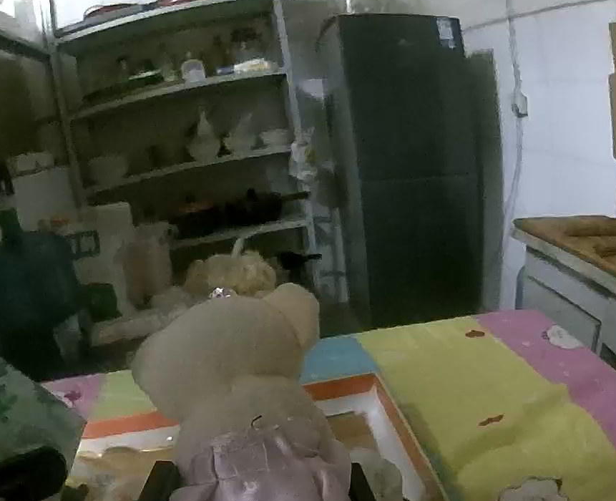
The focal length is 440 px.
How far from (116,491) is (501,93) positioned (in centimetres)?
209.5

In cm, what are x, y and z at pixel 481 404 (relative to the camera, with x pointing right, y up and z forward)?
(13.3, -10.8, 29.9)

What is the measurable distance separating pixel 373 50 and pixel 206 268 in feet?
3.638

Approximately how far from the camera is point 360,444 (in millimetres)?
271

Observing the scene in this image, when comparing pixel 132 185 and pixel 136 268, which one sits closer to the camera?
pixel 136 268

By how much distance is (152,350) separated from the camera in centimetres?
12.3

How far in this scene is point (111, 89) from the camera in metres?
1.719

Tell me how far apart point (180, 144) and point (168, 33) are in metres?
0.635

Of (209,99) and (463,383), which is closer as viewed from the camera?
(463,383)

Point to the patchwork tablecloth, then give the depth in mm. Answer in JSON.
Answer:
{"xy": [593, 456], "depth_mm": 225}

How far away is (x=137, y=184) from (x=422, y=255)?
1.354 m

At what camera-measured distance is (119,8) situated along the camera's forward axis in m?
1.650

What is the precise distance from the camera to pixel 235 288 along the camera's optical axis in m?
1.220

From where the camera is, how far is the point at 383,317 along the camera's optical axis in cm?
200.1

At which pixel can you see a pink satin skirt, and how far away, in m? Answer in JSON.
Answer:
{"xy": [250, 442], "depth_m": 0.092}

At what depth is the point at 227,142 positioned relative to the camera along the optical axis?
187.2cm

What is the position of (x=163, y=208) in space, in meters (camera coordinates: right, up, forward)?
(-0.688, 0.222, 2.062)

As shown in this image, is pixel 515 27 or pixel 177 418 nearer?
pixel 177 418

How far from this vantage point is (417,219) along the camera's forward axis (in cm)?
190.6
